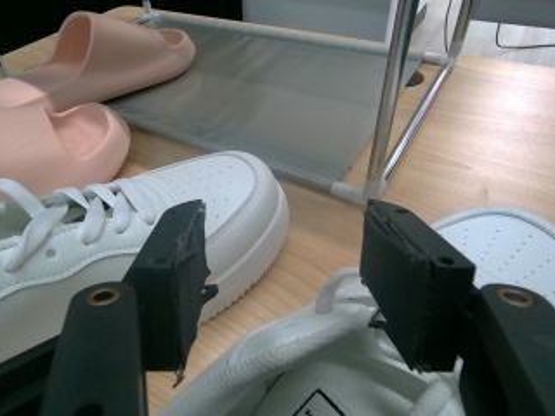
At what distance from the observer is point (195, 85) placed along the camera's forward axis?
0.432m

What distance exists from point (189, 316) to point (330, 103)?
0.344 meters

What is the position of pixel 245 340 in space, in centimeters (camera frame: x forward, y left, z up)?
(11.3, 1.0, -4.0)

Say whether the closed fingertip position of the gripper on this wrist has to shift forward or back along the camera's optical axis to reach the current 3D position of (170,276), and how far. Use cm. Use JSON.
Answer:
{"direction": "back", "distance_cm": 4.1}

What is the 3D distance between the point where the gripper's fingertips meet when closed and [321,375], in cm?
6.4

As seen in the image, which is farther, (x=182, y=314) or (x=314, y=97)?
(x=314, y=97)

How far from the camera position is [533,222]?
196mm

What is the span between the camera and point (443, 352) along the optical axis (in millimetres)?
77

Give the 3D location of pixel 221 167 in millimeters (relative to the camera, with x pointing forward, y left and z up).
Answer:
(237, 36, 26)

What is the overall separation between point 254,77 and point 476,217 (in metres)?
0.312

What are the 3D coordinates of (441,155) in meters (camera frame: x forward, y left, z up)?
(0.328, -0.138, 0.045)

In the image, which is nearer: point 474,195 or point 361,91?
point 474,195

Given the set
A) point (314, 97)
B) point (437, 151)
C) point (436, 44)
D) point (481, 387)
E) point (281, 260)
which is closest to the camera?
point (481, 387)

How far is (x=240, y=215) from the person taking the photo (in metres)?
0.214

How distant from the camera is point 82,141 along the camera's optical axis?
31.1cm

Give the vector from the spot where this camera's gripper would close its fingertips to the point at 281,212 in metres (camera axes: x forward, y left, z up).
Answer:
(0.131, -0.001, 0.004)

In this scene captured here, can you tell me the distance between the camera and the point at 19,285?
14.1 cm

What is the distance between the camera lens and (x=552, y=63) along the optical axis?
5.815ft

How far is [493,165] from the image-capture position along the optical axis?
31.7 centimetres

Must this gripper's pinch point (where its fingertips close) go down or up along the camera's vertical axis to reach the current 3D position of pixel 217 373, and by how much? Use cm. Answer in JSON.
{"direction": "down", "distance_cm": 4.0}

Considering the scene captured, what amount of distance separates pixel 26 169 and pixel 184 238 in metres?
0.241

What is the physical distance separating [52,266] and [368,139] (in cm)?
27.5

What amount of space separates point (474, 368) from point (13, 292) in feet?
0.509

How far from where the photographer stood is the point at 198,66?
0.466 m

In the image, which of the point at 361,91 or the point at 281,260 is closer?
the point at 281,260

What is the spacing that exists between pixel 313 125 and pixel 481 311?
0.310 metres

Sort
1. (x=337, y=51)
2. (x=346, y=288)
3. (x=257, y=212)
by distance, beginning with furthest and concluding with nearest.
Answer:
(x=337, y=51) > (x=257, y=212) > (x=346, y=288)
